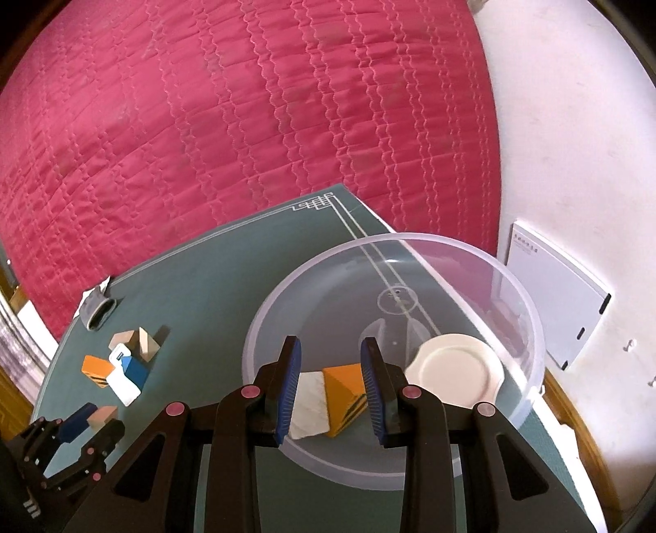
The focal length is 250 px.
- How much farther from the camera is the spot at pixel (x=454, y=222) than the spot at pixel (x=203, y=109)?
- 25.5 cm farther.
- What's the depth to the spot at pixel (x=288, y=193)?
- Close to 52.2 cm.
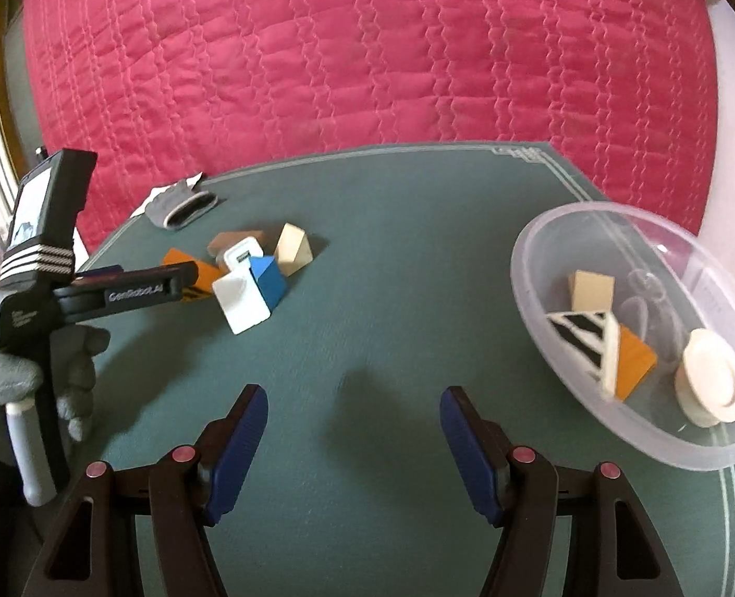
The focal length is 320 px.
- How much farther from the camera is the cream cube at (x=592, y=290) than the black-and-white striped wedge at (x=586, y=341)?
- 5.3 cm farther.
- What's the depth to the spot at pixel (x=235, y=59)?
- Close to 40.9 cm.
